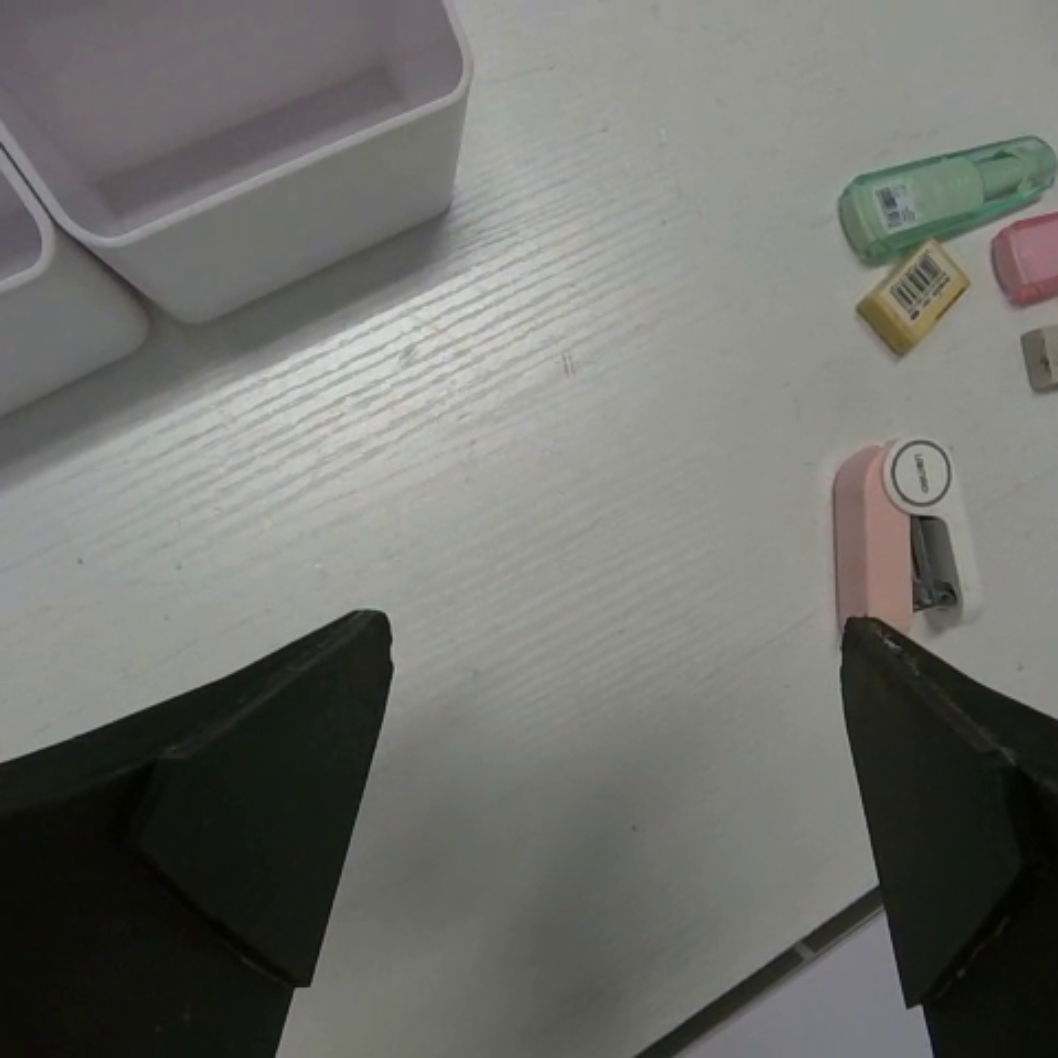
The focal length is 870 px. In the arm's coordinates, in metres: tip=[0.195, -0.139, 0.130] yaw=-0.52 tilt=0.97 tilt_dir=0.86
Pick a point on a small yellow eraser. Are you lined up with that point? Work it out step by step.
Small yellow eraser: at (926, 285)
Spot straight below the gripper: (519, 614)
Offset right in the image ≈ 0.133 m
Offset up in the image ≈ 0.111 m
Image right, in the arm's axes = (cos(yaw), sin(yaw)) = (cos(-0.52), sin(-0.52)) = (0.868, -0.497)
Image up, in the arm's axes = (-sin(yaw), cos(yaw)) = (0.497, 0.868)
Move = offset right * image right + offset up * image up = 0.133 * (0.868, -0.497) + 0.111 * (0.497, 0.868) = (0.171, 0.030) m
Target = tip + move = (0.195, -0.139) + (0.171, 0.030) = (0.366, -0.109) m
Length of the move = sqrt(0.171^2 + 0.030^2) = 0.174 m
Lined up (within 0.02 m)? 0.174 >= 0.02, so no
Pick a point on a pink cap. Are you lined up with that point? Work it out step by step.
Pink cap: at (1043, 254)
Spot straight below the gripper: (519, 614)
Offset right in the image ≈ 0.180 m
Offset up in the image ≈ 0.127 m
Image right, in the arm's axes = (cos(yaw), sin(yaw)) = (cos(-0.52), sin(-0.52)) = (0.868, -0.497)
Image up, in the arm's axes = (-sin(yaw), cos(yaw)) = (0.497, 0.868)
Move = offset right * image right + offset up * image up = 0.180 * (0.868, -0.497) + 0.127 * (0.497, 0.868) = (0.219, 0.021) m
Target = tip + move = (0.195, -0.139) + (0.219, 0.021) = (0.414, -0.118) m
Length of the move = sqrt(0.219^2 + 0.021^2) = 0.220 m
Lined up (within 0.02 m)? 0.220 >= 0.02, so no
